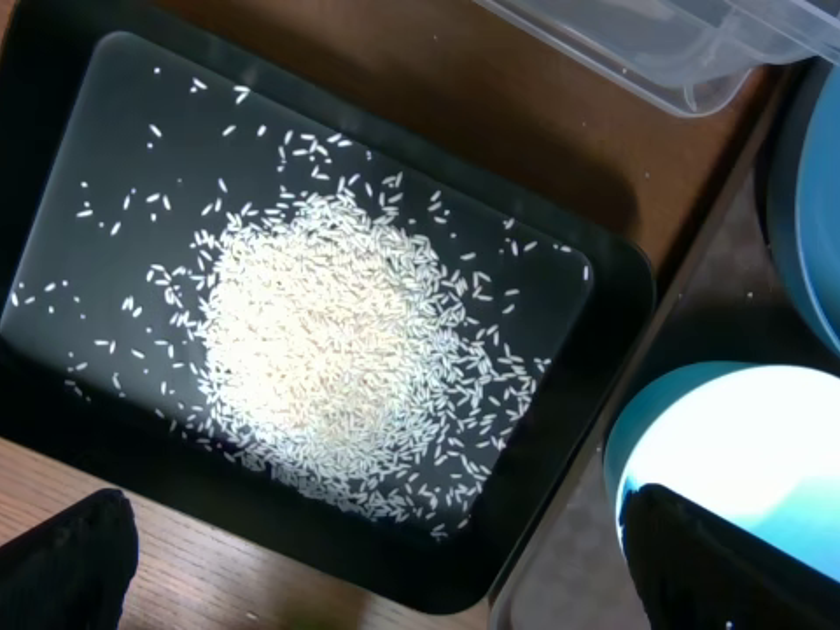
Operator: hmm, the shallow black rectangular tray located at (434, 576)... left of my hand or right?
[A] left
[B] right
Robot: [B]
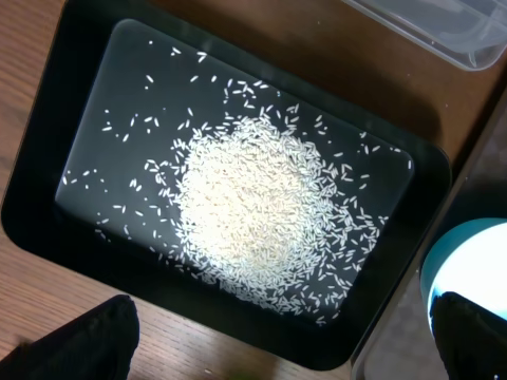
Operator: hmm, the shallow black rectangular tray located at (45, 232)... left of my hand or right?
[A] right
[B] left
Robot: [B]
